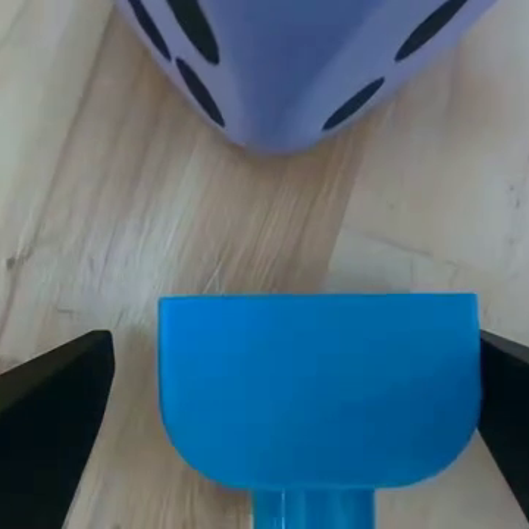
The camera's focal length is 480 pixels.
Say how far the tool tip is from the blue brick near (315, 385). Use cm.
~2.2 cm
